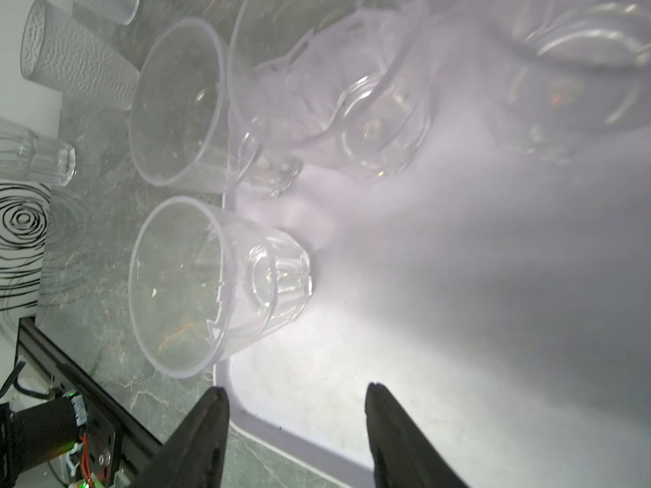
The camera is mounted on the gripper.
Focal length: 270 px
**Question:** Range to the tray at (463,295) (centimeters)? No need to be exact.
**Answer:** approximately 16 centimeters

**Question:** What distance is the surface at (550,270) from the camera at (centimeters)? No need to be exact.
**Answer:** approximately 14 centimeters

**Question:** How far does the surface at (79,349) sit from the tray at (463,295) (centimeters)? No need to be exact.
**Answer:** approximately 49 centimeters

